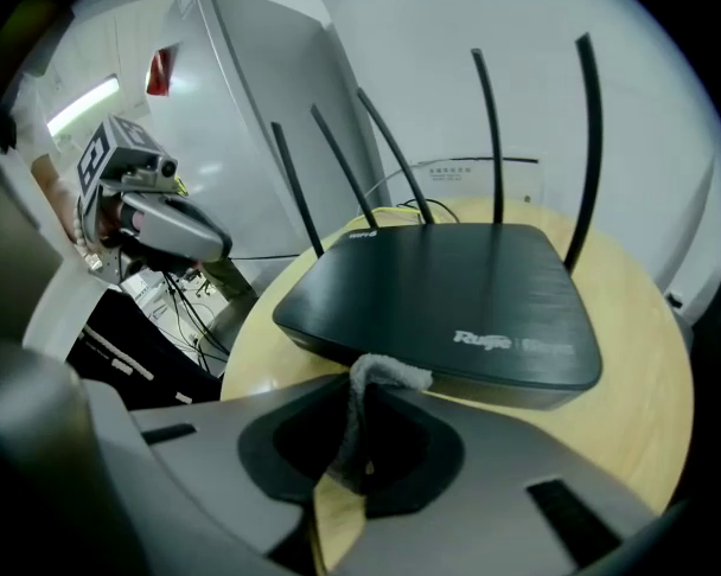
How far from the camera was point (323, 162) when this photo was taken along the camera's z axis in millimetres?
444

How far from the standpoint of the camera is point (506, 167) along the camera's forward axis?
277 millimetres

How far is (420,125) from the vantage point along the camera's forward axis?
338 millimetres

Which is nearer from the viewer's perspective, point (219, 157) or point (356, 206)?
point (219, 157)

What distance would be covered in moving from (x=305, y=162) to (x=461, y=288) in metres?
0.47

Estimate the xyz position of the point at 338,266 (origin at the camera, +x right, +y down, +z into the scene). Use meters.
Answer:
(-0.024, -0.024, 0.191)

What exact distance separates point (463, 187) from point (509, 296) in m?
0.40

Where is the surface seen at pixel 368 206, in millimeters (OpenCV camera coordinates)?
(11, -115, 240)

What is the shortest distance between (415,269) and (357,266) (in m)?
0.06

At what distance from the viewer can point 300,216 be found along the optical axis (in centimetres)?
39.9

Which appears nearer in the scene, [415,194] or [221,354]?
[415,194]

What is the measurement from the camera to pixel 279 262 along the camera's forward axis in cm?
49.9

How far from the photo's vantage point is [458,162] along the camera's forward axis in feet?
1.12

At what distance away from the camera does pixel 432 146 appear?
360 mm

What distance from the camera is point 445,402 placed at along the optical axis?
0.07 metres

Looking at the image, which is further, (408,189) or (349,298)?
(408,189)

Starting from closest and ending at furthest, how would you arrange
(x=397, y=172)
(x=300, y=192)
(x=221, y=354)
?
1. (x=300, y=192)
2. (x=397, y=172)
3. (x=221, y=354)

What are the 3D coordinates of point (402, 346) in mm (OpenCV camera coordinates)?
(25, 34, 101)

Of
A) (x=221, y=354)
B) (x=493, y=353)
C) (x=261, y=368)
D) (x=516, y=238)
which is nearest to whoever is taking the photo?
(x=493, y=353)

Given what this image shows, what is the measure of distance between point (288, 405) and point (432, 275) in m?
0.13

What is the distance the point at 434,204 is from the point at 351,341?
0.37m

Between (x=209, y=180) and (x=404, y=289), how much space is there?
0.63 m

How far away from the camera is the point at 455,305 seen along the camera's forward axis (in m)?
0.11
